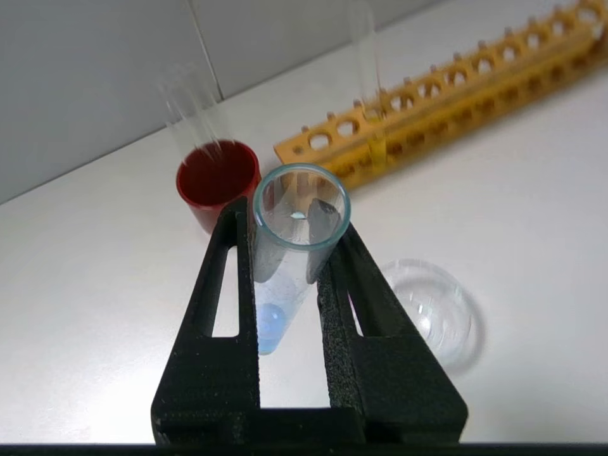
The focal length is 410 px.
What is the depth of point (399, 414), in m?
0.065
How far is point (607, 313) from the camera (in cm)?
33.9
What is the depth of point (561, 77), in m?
0.449
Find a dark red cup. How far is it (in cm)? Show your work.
Position in the image: (218, 178)
Opposite edges: (187, 203), (251, 150)
Apparent size = √((251 − 187)² + (203 − 150)²) = 83 px
Real size ≈ 8.3 cm
Distance = focal length × real size ÷ apparent size = 410 × 8.3 ÷ 83 = 41.0 cm
